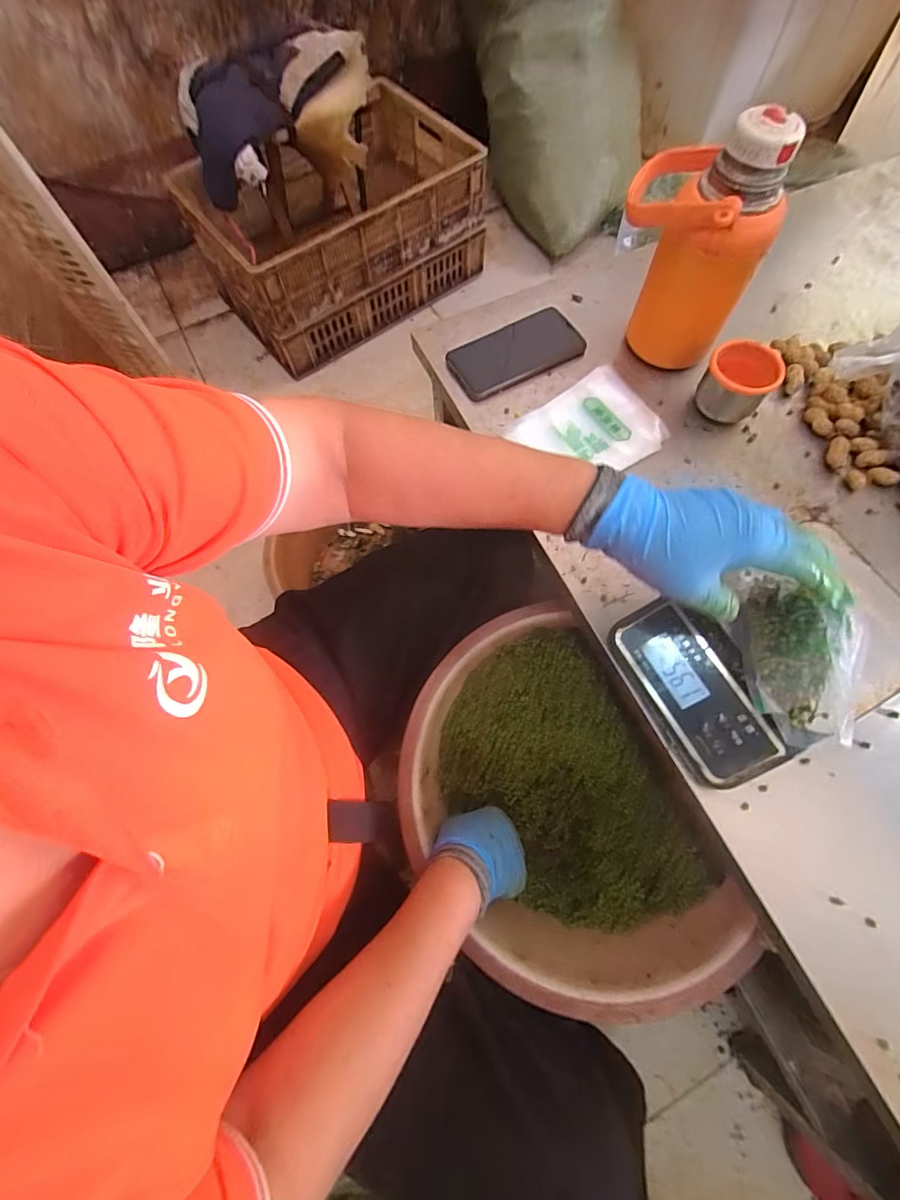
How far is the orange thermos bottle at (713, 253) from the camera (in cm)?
45.8
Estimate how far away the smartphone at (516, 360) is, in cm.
54.0
